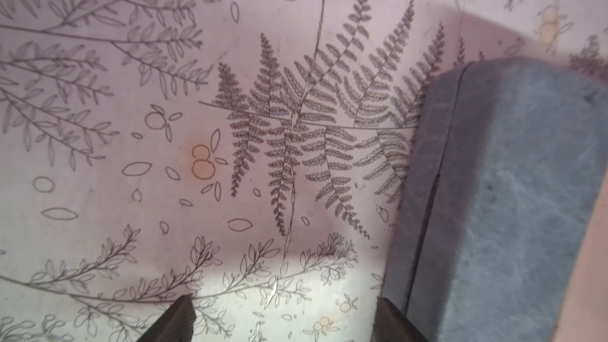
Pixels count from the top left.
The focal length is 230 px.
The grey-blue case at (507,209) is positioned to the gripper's right.
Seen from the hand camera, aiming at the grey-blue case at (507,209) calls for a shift up.
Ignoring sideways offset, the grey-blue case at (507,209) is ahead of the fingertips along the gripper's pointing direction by 9 mm.
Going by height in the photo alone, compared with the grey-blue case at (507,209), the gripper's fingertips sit lower.
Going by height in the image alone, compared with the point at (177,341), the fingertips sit higher.
